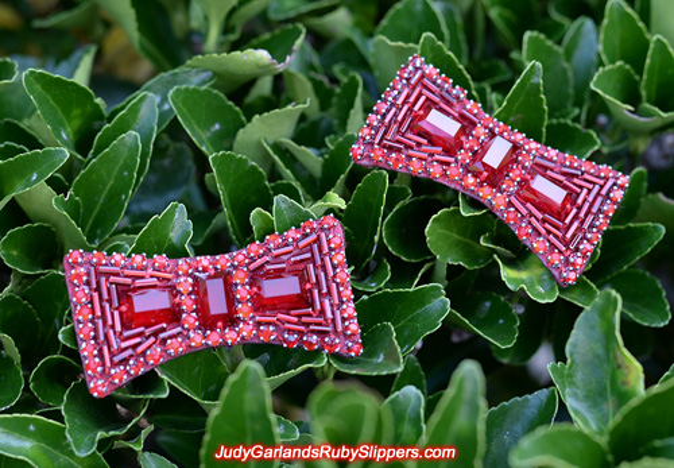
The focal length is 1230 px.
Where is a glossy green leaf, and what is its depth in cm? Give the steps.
Pixel: (599, 367)
Edges: (595, 432), (603, 291)
Size in pixels = sqrt((603 - 595)^2 + (432 - 291)^2) = 141 px
True size ≈ 3.4 cm
Distance = focal length * true size / size in pixels = 1230 * 3.4 / 141 = 29.7 cm
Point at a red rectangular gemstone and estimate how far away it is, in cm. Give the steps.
Pixel: (146, 306)
Edges: (119, 306), (175, 313)
Size in pixels = sqrt((175 - 119)^2 + (313 - 306)^2) = 56 px
True size ≈ 1.5 cm
Distance = focal length * true size / size in pixels = 1230 * 1.5 / 56 = 32.9 cm
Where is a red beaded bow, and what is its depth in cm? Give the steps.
Pixel: (212, 302)
Edges: (74, 321), (349, 283)
Size in pixels = sqrt((349 - 74)^2 + (321 - 283)^2) = 278 px
True size ≈ 7.2 cm
Distance = focal length * true size / size in pixels = 1230 * 7.2 / 278 = 31.9 cm
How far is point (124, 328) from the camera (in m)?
0.314
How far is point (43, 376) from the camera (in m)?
0.323
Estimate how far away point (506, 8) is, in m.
0.417
